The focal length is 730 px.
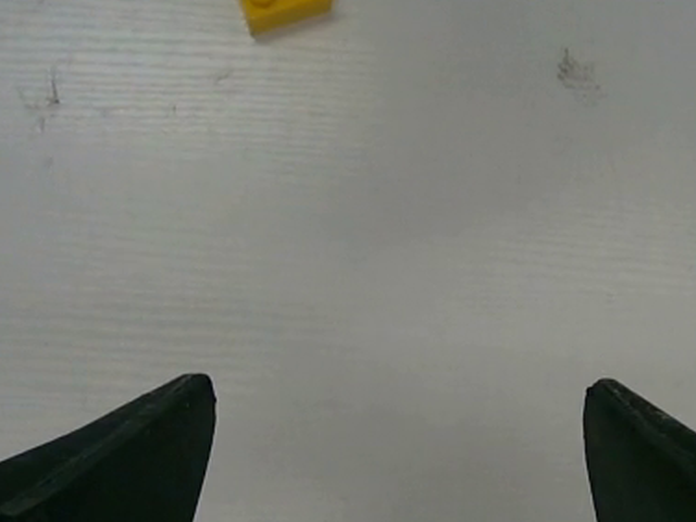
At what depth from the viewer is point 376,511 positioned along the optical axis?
28.0 cm

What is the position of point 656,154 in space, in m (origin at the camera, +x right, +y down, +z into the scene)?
(0.124, -0.043, 0.283)

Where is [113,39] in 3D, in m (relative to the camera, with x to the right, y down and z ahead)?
(-0.082, -0.078, 0.270)

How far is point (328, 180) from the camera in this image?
276 millimetres

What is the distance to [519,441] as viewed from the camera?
0.283m

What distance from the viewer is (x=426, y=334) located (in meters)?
0.280

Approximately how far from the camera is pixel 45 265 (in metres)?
0.271

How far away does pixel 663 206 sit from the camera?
28.4 cm

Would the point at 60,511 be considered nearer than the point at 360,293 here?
Yes

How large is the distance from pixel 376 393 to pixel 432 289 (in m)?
0.046

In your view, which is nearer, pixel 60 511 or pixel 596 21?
pixel 60 511

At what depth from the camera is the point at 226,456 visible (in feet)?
0.907

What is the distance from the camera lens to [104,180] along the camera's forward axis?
10.68 inches

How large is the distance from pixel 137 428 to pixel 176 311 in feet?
0.537

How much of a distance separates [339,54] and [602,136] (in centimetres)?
10.7

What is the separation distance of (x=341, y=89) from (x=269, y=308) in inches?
3.38

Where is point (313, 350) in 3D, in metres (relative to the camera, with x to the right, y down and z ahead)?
(-0.013, 0.034, 0.277)

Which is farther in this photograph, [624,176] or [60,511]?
[624,176]

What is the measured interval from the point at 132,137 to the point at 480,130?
0.128 meters

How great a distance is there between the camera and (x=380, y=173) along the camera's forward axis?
27.7 centimetres

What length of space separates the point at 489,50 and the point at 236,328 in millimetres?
143
